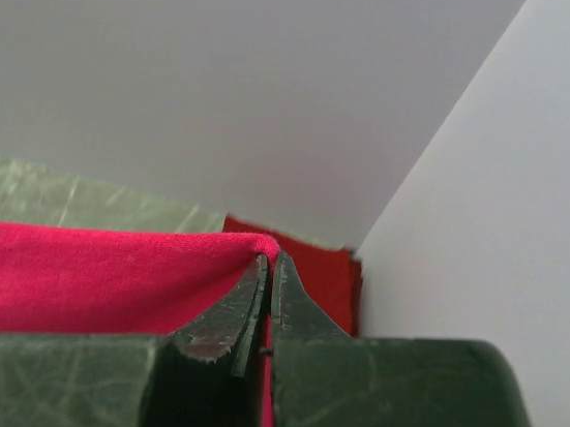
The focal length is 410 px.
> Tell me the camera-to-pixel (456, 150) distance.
The camera is 60.4 cm from pixel (456, 150).
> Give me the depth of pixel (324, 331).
The depth is 8.0 cm.
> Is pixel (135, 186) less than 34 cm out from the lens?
Nope
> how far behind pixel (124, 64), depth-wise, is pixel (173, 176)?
Roughly 16.0 cm farther from the camera.
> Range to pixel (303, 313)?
It's 9.0 cm away.
